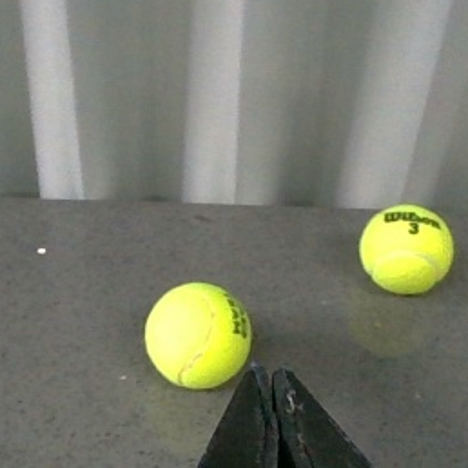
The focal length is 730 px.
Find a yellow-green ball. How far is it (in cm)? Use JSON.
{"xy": [405, 243], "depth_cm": 53.5}
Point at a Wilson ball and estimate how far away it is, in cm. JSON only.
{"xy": [196, 327], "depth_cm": 44.0}
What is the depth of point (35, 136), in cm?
63.8
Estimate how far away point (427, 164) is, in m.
0.659
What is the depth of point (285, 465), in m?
0.080
